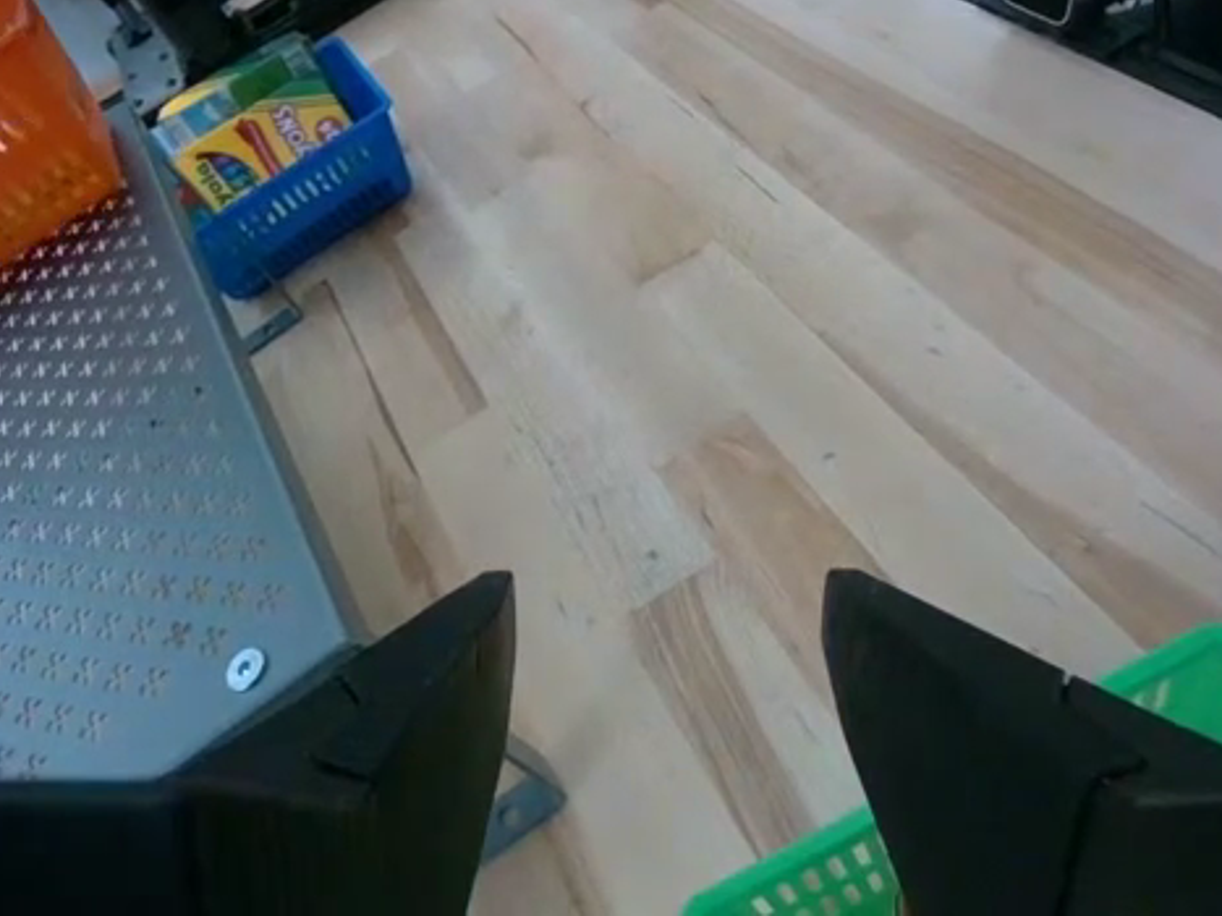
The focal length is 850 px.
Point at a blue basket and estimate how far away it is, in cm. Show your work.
Position in the image: (346, 181)
Edges: (246, 297), (380, 91)
Size in pixels = √((380 − 246)² + (297 − 91)²) = 246 px
True size ≈ 13.9 cm
Depth = focal length × true size / size in pixels = 850 × 13.9 / 246 = 48.0 cm
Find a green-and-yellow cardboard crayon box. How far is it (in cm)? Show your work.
Position in the image: (294, 119)
Edges: (192, 185), (333, 95)
Size in pixels = √((333 − 192)² + (185 − 95)²) = 167 px
True size ≈ 9.4 cm
Depth = focal length × true size / size in pixels = 850 × 9.4 / 167 = 47.8 cm
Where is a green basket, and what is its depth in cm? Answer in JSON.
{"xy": [1212, 681], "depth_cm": 20.2}
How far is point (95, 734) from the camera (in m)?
0.183
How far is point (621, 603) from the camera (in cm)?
31.2
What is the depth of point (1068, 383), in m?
0.303
